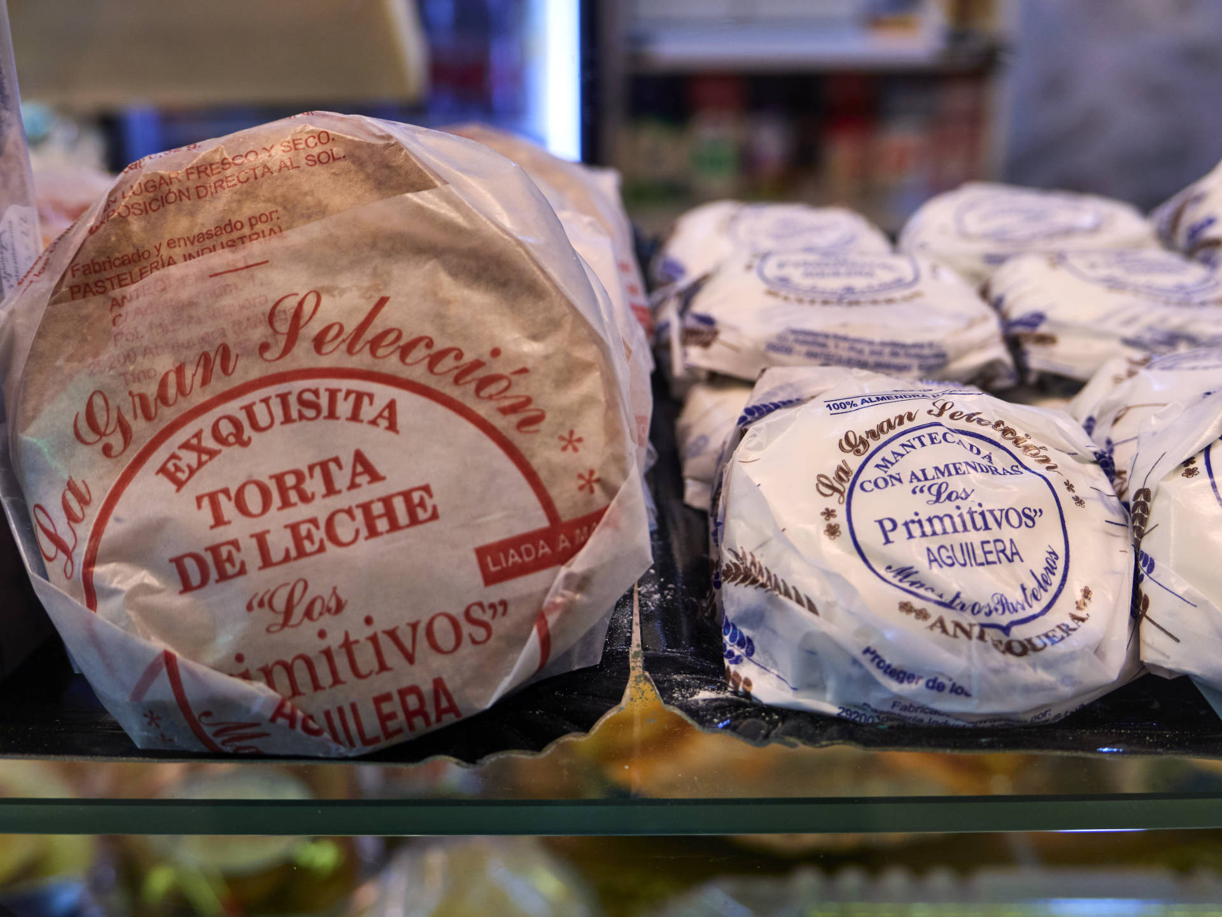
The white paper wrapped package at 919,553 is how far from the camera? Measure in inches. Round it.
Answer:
8 in
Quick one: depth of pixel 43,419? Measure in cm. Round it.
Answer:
21 cm
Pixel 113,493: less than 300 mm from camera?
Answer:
yes
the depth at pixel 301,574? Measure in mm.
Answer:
199 mm
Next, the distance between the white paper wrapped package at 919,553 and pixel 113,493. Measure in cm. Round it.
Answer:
13 cm
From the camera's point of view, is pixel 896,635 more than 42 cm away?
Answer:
no
